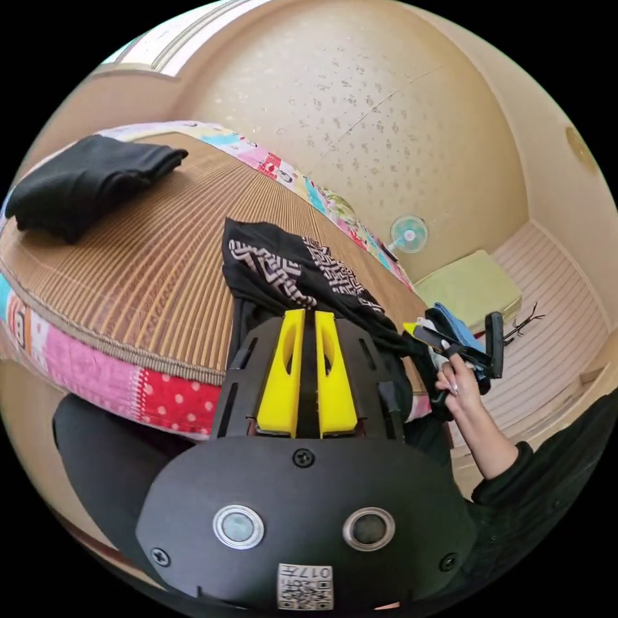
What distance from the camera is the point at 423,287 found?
2336mm

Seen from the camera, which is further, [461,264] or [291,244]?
[461,264]

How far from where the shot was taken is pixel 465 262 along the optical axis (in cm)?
202.1

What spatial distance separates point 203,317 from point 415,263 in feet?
8.530

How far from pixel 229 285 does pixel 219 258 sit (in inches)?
2.71

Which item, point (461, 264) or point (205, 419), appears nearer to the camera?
point (205, 419)

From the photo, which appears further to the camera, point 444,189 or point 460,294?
point 460,294

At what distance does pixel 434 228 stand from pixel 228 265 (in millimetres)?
2448

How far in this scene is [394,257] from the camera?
68.35 inches

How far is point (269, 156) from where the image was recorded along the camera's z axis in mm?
1117

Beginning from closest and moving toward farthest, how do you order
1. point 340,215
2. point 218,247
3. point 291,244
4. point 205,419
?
point 205,419 < point 218,247 < point 291,244 < point 340,215

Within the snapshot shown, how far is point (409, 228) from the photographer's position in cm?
154.1

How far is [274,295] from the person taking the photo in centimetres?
29.4

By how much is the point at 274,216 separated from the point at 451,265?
9.029 ft

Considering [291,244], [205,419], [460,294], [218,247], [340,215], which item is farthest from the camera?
[460,294]

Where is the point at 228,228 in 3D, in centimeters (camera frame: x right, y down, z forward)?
(-16.6, -16.6, 33.7)

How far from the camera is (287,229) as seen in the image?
53.5 cm

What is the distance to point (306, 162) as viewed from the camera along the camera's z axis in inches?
52.61

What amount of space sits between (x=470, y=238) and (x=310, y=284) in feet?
9.394

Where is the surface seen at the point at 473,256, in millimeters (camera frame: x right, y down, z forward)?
(2409, -790, 1956)

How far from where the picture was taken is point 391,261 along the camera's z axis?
5.380ft

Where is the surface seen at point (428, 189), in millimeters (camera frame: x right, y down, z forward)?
(1274, -1303, 1471)

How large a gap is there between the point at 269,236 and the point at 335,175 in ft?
5.010
